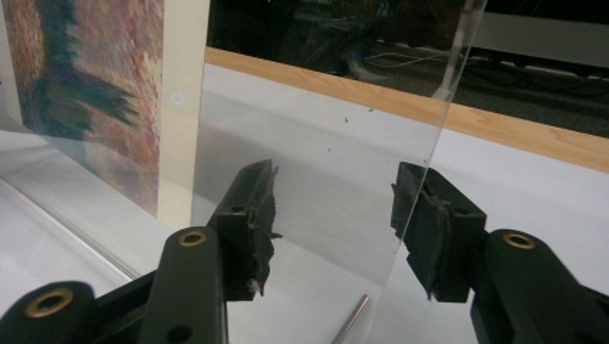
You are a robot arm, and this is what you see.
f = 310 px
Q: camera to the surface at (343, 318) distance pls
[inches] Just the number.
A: 6.9
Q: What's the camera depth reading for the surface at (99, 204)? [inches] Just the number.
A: 9.9
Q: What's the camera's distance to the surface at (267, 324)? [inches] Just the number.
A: 6.9
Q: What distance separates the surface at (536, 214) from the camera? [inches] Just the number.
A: 8.9
